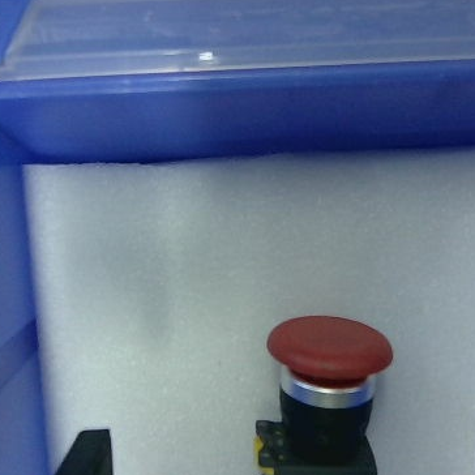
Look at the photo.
In this image, how far are the gripper's fingertips from the red-capped button seen at 329,411?
The fingertips are 2.1 cm from the red-capped button seen at 329,411.

